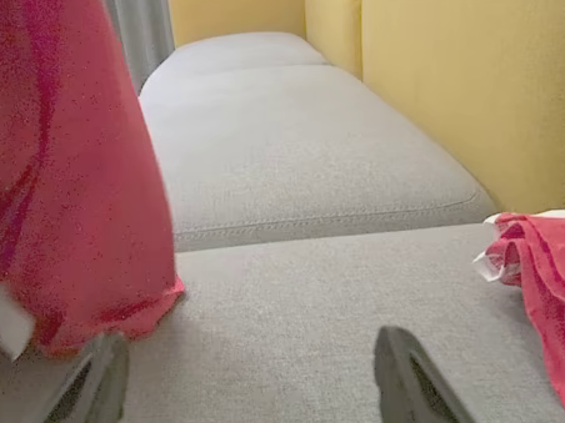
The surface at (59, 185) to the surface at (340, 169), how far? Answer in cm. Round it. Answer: roughly 47 centimetres
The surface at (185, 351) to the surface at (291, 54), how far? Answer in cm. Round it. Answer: roughly 170 centimetres
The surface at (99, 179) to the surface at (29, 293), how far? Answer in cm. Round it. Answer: roughly 7 centimetres
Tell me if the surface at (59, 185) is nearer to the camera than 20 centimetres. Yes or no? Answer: no
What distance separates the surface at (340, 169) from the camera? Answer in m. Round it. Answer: roughly 0.72 metres
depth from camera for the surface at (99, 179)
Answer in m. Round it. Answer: roughly 0.30 metres
